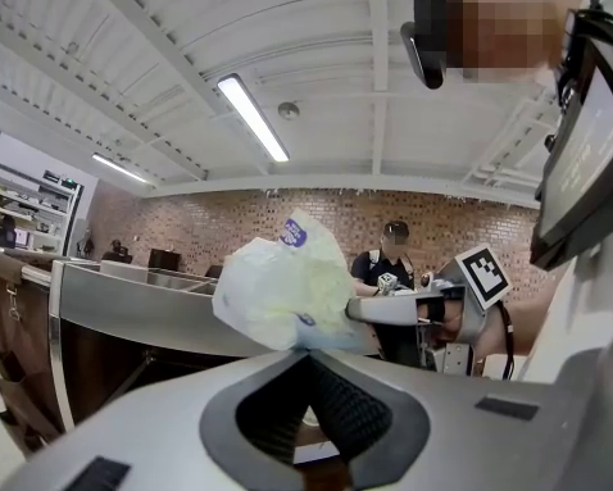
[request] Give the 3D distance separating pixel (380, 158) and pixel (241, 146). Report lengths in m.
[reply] 1.8
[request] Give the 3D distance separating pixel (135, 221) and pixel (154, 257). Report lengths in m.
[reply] 1.6
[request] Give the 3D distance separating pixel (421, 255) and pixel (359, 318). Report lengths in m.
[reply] 2.3
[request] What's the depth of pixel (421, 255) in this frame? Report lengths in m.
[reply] 2.1
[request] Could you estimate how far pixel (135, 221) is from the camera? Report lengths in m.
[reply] 3.2
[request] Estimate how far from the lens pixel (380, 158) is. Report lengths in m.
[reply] 2.1
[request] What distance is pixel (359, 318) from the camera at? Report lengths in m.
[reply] 0.2
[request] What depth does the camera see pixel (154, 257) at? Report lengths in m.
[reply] 2.5
